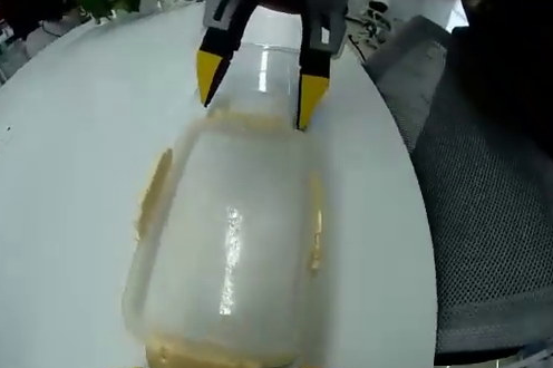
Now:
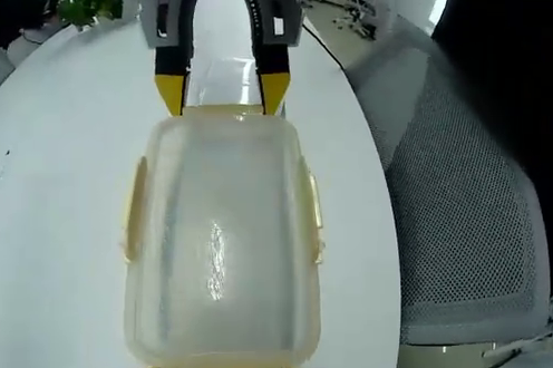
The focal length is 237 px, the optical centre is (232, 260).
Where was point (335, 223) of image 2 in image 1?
[363, 206]
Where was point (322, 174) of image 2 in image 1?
[346, 152]
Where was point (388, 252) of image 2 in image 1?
[423, 246]
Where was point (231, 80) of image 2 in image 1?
[244, 61]
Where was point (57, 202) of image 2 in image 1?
[43, 175]
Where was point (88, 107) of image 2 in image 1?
[92, 86]
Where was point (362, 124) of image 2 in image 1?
[385, 111]
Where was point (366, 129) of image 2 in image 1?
[389, 117]
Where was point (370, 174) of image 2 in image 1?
[398, 159]
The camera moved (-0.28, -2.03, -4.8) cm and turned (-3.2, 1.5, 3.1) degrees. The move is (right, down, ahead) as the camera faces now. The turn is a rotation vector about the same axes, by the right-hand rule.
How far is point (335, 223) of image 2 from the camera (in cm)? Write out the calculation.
In image 1: (363, 206)
Lens distortion: too large to triangulate
Depth by eye ~ 20.4 cm
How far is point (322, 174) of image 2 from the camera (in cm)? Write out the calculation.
In image 1: (346, 152)
Lens distortion: too large to triangulate
Depth by eye ~ 21.7 cm
